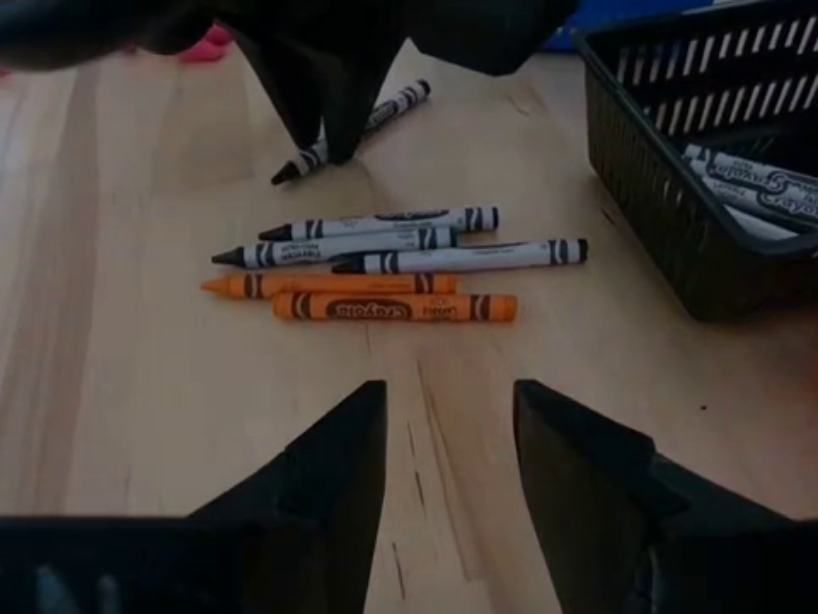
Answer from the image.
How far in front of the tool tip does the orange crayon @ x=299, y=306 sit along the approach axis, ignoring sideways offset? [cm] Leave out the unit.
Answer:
8.3
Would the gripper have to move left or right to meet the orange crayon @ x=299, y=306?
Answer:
left
